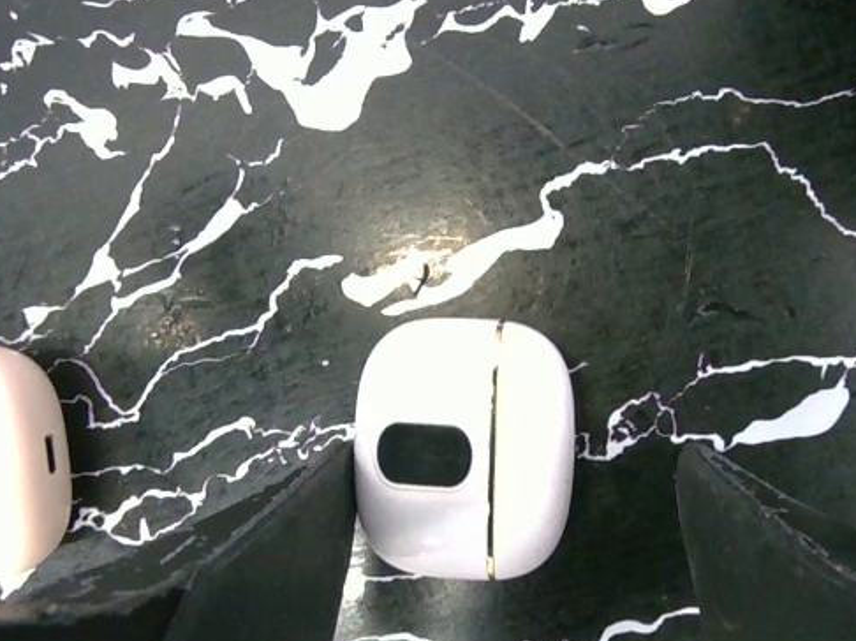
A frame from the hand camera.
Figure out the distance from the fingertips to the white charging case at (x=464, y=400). Approximately 2.1 cm.
